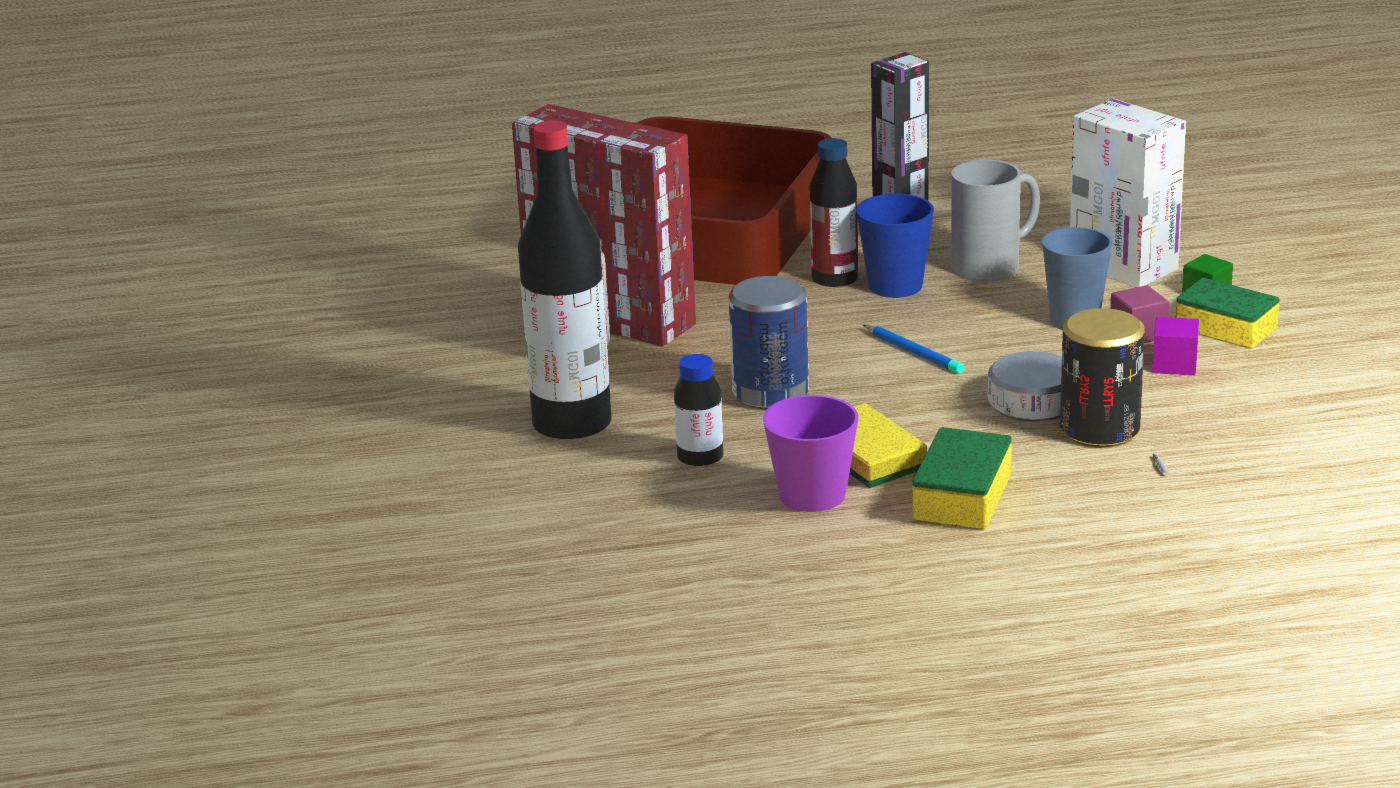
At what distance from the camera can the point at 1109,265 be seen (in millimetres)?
2650

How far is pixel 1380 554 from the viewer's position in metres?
2.16

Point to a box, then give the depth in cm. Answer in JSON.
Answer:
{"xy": [626, 214], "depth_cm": 251.0}

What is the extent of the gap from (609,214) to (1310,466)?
0.72 metres

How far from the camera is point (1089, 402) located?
231.8 cm

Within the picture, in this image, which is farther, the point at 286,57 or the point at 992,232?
the point at 286,57

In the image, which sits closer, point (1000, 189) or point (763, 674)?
point (763, 674)

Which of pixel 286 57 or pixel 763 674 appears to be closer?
pixel 763 674

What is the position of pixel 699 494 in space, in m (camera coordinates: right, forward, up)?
(0.000, 2.294, -0.091)

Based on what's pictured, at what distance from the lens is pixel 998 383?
2.39 m

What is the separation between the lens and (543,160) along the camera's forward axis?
2290mm

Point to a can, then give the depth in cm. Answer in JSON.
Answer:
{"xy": [1101, 377], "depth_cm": 230.2}

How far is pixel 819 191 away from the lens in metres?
2.62

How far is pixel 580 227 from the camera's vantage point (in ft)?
7.60

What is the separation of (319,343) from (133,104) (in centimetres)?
77.3

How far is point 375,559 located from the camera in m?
2.22

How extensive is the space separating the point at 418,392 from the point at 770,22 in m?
1.09

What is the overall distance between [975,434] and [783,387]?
0.714ft

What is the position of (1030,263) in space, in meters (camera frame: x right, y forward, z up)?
(0.351, 2.696, 0.139)
